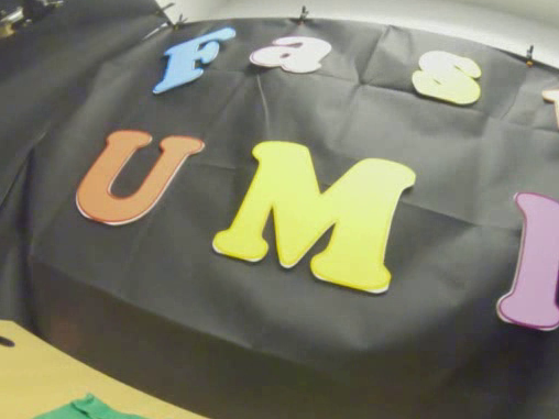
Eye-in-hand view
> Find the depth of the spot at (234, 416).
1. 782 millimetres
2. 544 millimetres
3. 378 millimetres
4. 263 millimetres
2
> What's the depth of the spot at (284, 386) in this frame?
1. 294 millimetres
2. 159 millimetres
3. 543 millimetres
3
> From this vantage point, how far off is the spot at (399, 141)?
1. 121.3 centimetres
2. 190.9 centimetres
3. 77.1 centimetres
3
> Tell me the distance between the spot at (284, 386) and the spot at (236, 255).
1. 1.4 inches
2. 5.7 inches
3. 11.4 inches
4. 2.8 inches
3
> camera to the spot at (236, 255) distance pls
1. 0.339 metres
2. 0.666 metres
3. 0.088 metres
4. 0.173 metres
2
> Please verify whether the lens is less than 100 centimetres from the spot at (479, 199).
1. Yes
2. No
1
